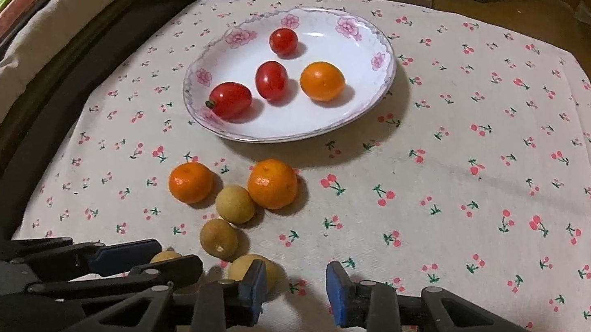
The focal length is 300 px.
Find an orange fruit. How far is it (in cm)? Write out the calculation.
Location: (272, 187)
Edge pixels: (250, 173), (295, 195)
Apparent size = sqrt((295 - 250)**2 + (195 - 173)**2) = 50 px
Real size ~ 3.4 cm
Depth = focal length * real size / apparent size = 300 * 3.4 / 50 = 20.4 cm
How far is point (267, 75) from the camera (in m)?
0.237
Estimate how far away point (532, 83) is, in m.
0.221
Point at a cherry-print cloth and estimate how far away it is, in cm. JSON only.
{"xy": [476, 183], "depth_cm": 19.4}
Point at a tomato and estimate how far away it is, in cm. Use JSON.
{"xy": [229, 99], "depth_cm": 22.9}
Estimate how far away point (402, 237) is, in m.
0.190
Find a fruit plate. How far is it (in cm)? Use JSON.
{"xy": [340, 38], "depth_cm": 27.0}
